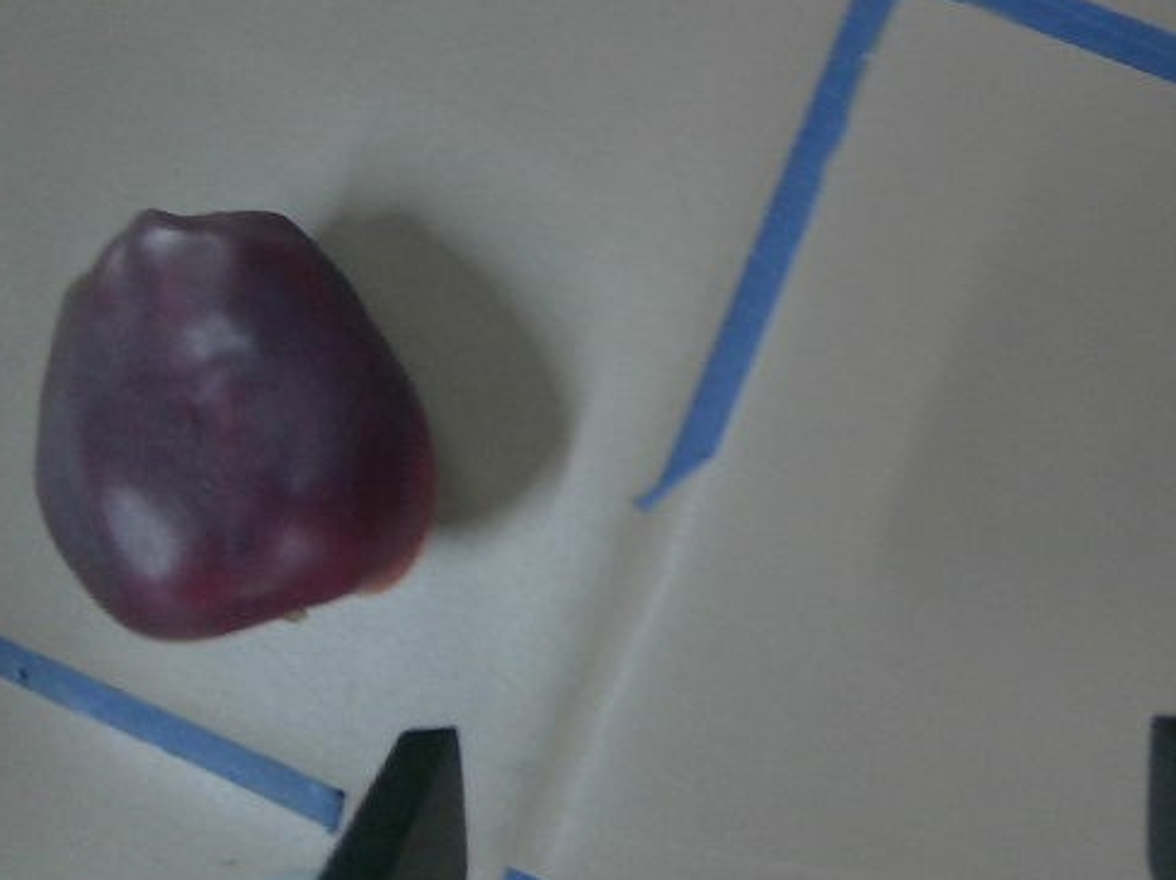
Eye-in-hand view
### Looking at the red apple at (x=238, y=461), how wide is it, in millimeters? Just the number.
75

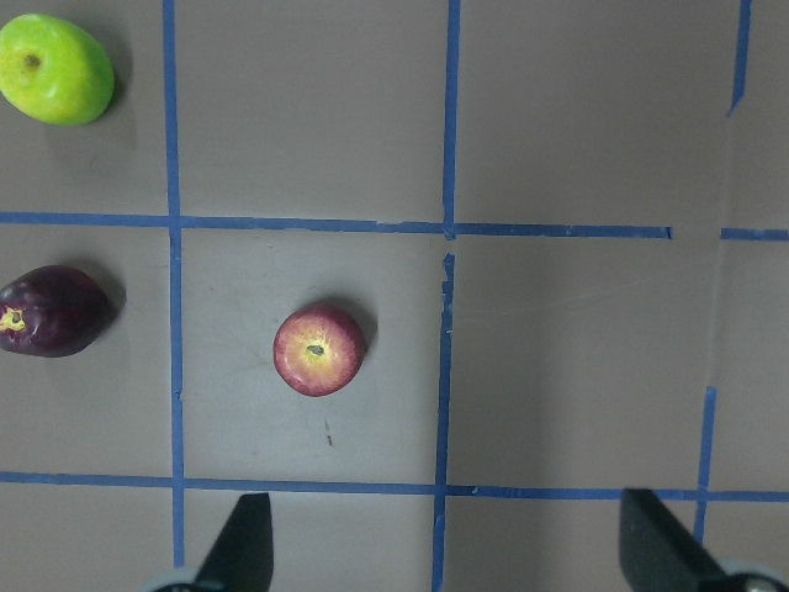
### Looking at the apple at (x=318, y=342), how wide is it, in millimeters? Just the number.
73

